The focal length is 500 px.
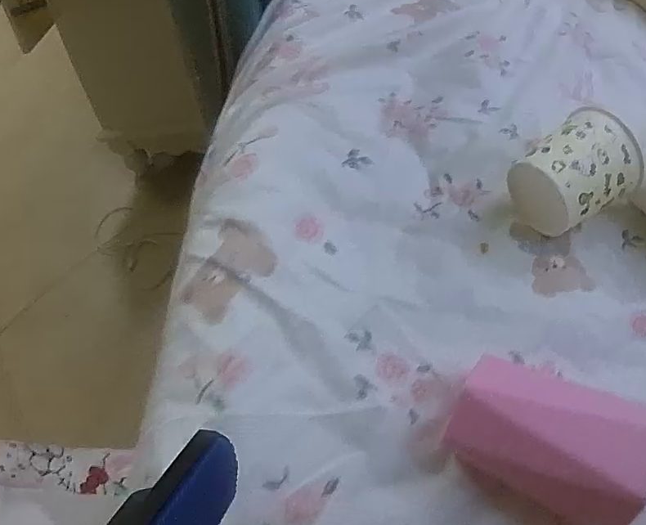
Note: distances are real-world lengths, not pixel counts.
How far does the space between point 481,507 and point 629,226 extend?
219 mm

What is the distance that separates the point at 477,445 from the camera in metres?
0.20

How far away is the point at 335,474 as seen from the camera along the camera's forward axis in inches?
9.07

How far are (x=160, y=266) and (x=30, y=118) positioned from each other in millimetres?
768

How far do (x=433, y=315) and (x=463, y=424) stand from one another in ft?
0.27

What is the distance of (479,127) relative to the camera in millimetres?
355

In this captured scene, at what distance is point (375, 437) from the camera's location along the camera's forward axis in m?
0.24

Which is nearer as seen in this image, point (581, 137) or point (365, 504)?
point (365, 504)

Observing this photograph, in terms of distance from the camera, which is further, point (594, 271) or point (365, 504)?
point (594, 271)

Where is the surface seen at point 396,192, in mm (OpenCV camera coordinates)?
(47, -46, 326)

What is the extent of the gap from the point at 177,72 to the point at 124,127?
0.23 meters

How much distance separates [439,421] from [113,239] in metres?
0.87

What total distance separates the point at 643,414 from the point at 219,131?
337 mm

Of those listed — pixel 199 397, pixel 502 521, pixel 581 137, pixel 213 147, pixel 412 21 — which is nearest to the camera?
pixel 502 521

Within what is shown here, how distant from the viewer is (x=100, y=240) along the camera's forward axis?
96.2 cm

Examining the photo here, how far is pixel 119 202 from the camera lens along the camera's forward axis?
1002 mm

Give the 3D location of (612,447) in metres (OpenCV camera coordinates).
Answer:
(0.116, 0.077, 0.172)

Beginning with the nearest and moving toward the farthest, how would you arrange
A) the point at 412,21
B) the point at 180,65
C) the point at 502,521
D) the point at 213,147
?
the point at 502,521 → the point at 213,147 → the point at 412,21 → the point at 180,65

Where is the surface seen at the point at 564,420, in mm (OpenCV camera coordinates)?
(99, 67, 186)

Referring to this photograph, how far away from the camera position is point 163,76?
2.401 feet

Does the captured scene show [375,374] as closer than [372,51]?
Yes

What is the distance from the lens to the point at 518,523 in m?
0.21

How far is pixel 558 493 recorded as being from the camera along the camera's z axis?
184 millimetres
